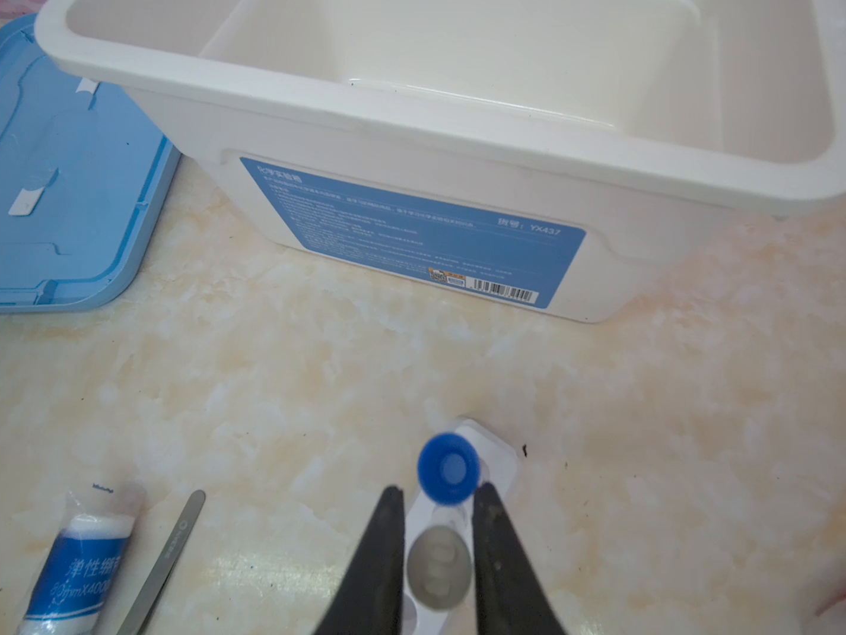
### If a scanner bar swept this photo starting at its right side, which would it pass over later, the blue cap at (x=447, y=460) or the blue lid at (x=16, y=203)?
the blue lid

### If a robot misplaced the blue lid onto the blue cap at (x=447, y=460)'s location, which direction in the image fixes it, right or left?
left

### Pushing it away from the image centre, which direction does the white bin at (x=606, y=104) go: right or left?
right

